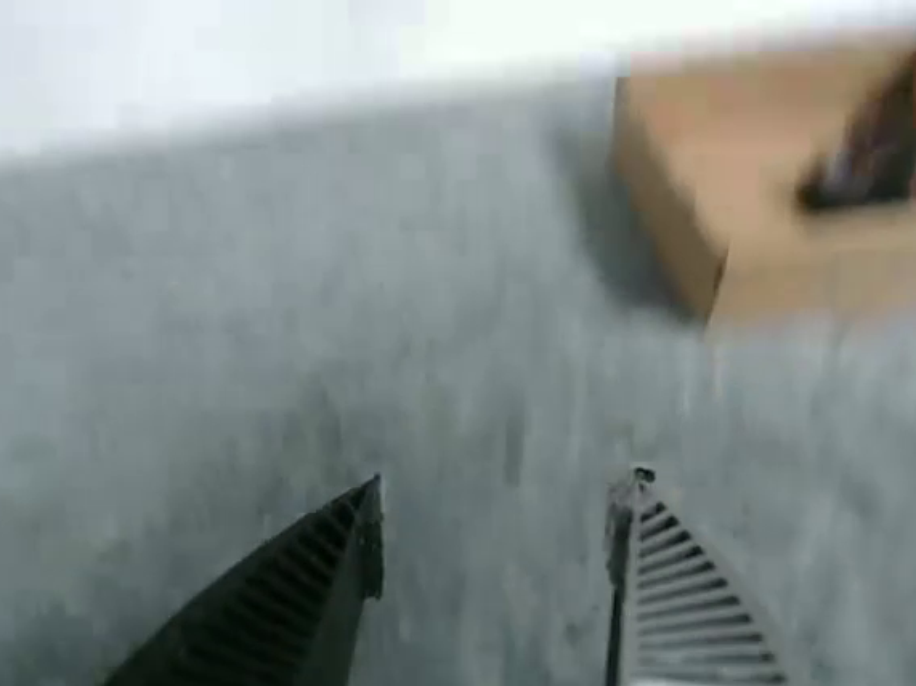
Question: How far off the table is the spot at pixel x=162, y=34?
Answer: 2.2 inches

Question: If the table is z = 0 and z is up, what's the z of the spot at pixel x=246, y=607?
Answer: 5.3 inches

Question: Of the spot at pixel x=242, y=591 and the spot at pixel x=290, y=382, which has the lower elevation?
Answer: The spot at pixel x=290, y=382

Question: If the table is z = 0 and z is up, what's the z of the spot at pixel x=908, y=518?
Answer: 0.0 inches

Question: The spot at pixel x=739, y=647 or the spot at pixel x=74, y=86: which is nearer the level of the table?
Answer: The spot at pixel x=74, y=86

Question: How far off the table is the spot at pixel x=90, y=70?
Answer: 1.7 inches

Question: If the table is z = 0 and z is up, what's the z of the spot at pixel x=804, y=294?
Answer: 0.7 inches

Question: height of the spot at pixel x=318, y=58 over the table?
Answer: 1.0 inches

